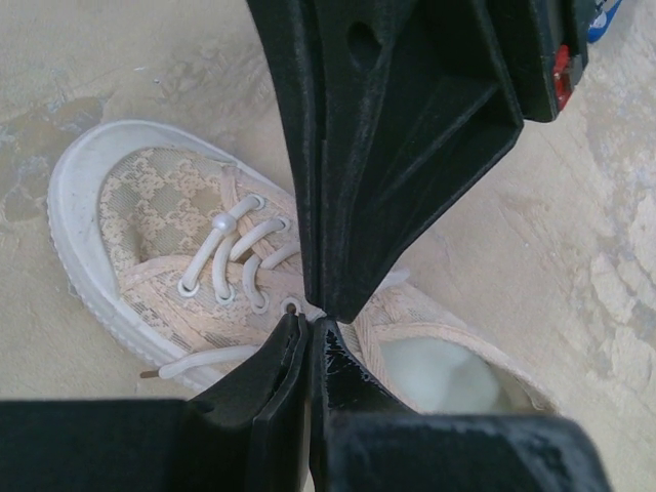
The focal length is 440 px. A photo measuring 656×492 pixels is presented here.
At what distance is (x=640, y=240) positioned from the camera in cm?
29.2

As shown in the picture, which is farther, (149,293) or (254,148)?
(254,148)

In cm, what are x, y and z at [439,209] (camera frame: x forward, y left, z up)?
(13.6, -3.4, 1.1)

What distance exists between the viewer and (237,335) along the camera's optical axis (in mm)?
172

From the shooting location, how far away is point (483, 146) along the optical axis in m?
0.133

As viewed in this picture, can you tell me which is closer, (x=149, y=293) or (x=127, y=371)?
(x=149, y=293)

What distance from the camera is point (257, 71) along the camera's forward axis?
0.276 metres

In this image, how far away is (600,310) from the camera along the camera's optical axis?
10.56 inches

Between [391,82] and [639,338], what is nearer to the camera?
[391,82]

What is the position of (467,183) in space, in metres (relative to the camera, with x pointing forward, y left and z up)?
(0.135, -0.043, 0.019)

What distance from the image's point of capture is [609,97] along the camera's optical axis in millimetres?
330

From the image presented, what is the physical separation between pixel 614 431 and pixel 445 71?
9.35 inches

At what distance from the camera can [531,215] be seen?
0.921ft

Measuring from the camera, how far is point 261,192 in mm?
195

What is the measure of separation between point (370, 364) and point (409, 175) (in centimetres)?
7.2

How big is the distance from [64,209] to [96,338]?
66 mm

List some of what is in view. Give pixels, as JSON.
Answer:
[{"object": "laces", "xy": [228, 256]}]

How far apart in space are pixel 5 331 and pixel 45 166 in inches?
3.39
